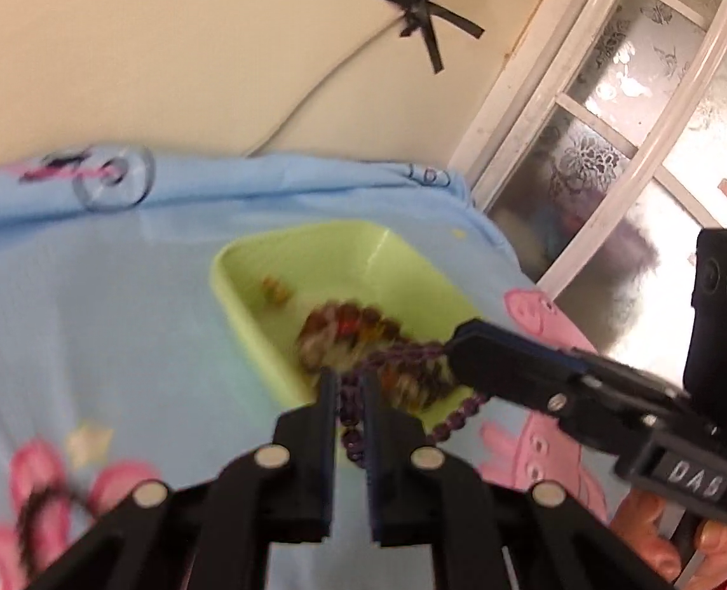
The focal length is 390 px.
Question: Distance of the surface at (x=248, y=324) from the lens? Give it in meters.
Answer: 0.199 meters

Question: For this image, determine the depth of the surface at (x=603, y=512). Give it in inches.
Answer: 10.6 inches

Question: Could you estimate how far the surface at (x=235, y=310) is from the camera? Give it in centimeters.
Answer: 20.3 centimeters

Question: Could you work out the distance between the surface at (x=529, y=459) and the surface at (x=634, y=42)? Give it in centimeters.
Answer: 62.5 centimeters

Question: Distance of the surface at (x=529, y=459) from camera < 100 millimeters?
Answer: Nope

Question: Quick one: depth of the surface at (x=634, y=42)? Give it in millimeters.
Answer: 412 millimeters

